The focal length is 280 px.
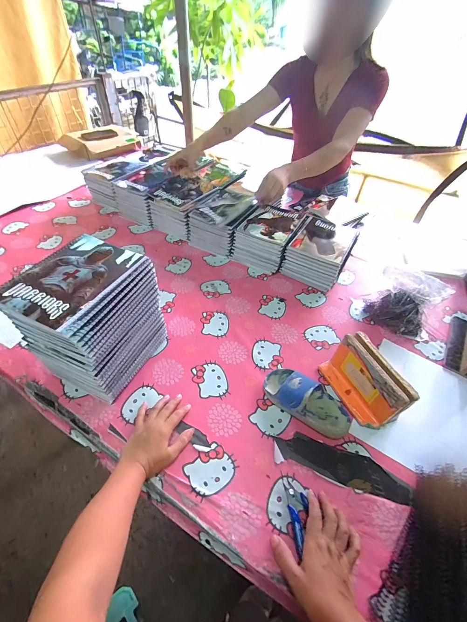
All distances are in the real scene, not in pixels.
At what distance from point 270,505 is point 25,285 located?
53.1 cm

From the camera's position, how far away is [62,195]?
1120 millimetres

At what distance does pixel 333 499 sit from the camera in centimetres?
45.9

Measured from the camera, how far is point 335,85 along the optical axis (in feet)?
3.503

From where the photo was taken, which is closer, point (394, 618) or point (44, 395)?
point (394, 618)

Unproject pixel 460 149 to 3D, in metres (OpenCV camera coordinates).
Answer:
(1.179, -0.838, 1.433)

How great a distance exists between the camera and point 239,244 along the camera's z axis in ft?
2.781

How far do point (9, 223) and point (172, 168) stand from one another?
1.957 ft

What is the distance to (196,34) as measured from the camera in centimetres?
202.4

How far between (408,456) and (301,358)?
0.871ft

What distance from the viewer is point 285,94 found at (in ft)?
3.659

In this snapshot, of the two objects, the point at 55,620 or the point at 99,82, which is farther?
the point at 99,82

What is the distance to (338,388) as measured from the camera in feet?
1.939

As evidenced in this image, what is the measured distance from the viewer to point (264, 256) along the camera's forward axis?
83.1 cm

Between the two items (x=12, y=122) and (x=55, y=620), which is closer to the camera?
(x=55, y=620)

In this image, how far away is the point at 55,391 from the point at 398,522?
66.0 cm

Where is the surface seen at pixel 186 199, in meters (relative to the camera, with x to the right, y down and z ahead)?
(-0.155, -0.371, 0.914)

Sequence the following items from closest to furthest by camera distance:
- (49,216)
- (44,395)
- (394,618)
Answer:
(394,618), (44,395), (49,216)

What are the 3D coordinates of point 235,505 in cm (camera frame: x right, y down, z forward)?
(0.3, 31.7, 45.0)

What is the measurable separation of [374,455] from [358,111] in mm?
1021

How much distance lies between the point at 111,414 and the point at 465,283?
1.019m

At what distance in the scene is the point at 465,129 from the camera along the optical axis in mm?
1421

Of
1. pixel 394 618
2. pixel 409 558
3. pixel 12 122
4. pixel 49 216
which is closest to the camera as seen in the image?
pixel 394 618
